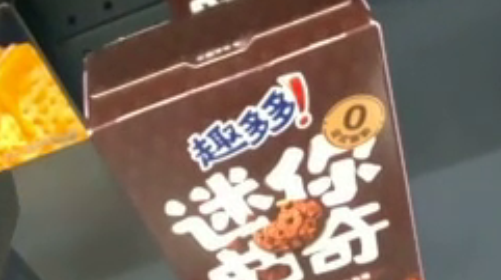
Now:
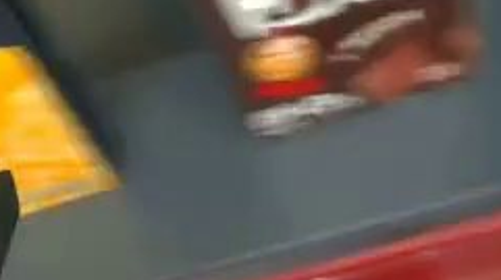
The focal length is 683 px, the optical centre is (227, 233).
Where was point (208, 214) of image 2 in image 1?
out of view
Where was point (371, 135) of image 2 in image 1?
out of view
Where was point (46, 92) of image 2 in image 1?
out of view
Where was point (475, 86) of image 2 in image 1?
out of view
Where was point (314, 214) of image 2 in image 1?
out of view
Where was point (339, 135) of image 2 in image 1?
out of view
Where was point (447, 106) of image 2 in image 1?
out of view
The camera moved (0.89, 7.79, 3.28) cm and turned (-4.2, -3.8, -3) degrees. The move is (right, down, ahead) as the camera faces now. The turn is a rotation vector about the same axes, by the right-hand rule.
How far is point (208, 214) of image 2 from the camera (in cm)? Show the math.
Match in image 1: out of view, so can't triangulate
Depth by eye ≈ 27.4 cm
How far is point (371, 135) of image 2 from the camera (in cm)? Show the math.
Match in image 1: out of view, so can't triangulate
Depth by eye ≈ 27.1 cm
